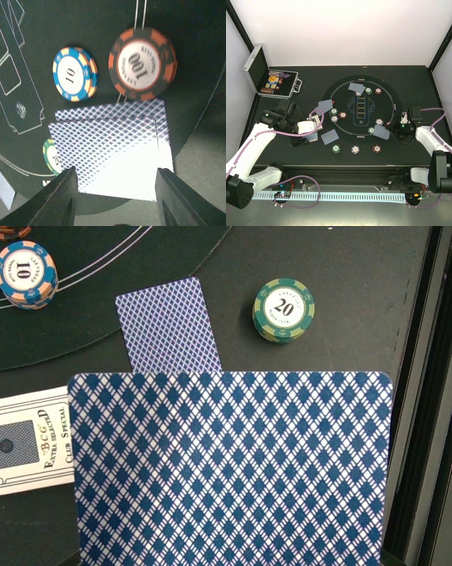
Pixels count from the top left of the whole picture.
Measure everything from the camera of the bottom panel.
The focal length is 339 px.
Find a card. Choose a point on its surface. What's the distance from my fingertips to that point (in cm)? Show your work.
Where the fingertips would meet: pixel (230, 552), depth ≈ 9.6 cm
Card: pixel (232, 502), depth ≈ 6.9 cm
Forward = object depth - fingertip depth = 6.9 - 9.6 = -2.7 cm
Right of the fingertips ≈ 0.0 cm
Down from the fingertips ≈ -1.9 cm
Total distance = √(forward² + right² + down²) = √((-2.7)² + 0.0² + (-1.9)²) = 3.3 cm
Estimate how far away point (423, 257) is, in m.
0.245
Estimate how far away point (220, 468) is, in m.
0.068
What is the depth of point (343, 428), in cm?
6.5
